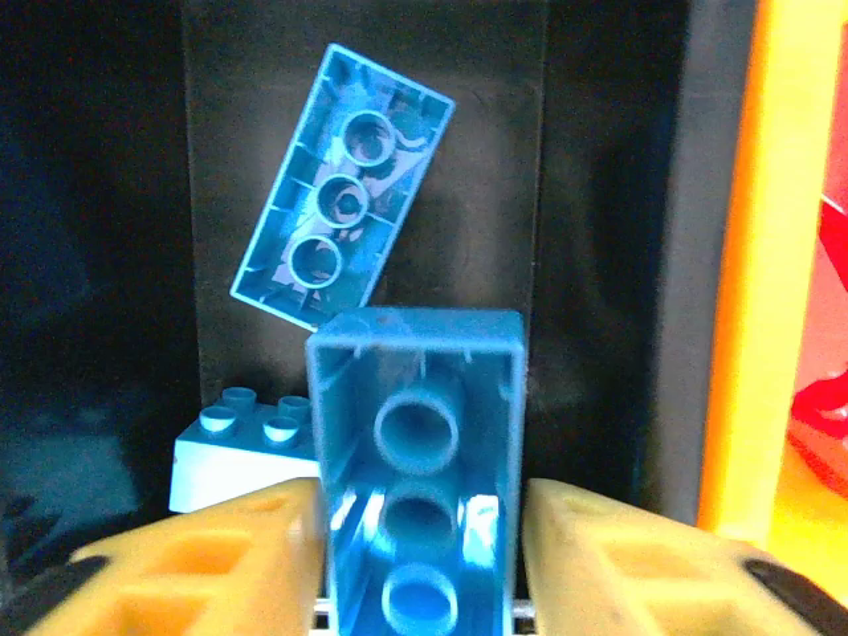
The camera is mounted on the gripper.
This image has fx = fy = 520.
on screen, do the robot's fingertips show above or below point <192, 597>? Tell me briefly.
In the image, the robot's fingertips are above point <192, 597>.
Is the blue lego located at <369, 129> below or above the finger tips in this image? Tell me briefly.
In the image, the blue lego located at <369, 129> is above the finger tips.
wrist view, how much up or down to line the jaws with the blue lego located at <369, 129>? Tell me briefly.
Just 5.6 centimeters up.
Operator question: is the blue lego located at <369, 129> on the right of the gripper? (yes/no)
no
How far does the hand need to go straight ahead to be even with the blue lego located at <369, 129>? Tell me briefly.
That'd be 6.8 centimeters.
